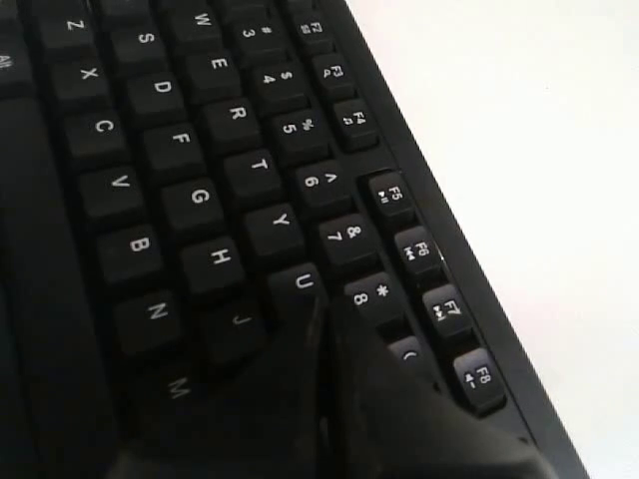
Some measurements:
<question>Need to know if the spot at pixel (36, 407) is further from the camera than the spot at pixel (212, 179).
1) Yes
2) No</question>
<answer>2</answer>
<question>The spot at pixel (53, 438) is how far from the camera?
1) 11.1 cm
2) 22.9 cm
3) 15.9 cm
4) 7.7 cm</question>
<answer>1</answer>
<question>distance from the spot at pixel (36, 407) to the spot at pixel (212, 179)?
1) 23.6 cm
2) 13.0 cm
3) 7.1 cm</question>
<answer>3</answer>
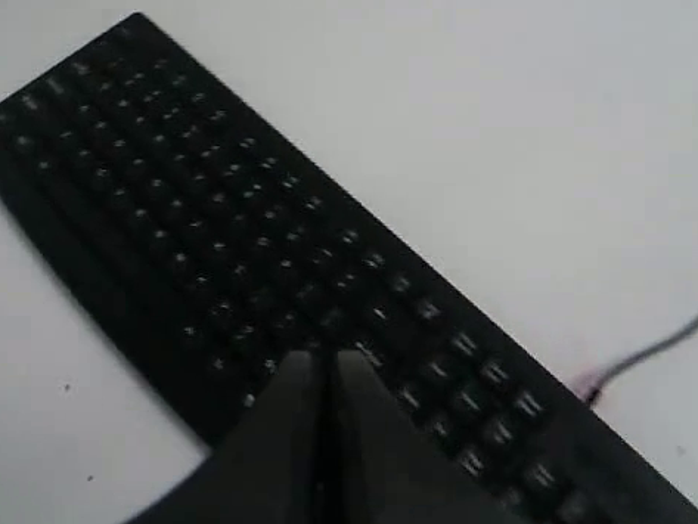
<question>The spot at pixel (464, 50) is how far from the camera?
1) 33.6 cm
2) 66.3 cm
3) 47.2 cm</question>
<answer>3</answer>
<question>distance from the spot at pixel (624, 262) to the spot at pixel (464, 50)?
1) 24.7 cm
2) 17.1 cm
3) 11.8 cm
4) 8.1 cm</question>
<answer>2</answer>
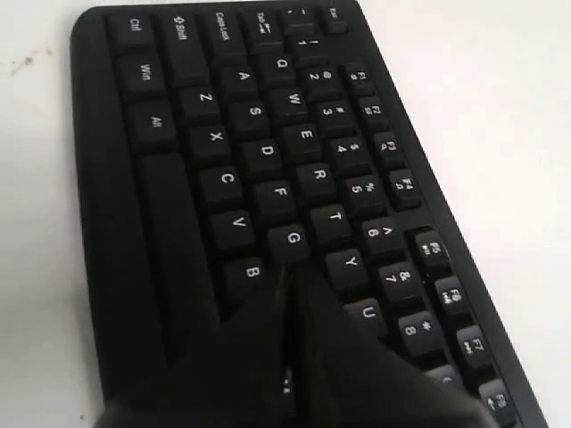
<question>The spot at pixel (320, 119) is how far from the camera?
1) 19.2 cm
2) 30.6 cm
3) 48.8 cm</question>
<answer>1</answer>
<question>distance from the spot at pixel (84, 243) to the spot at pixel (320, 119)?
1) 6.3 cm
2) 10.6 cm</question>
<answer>2</answer>
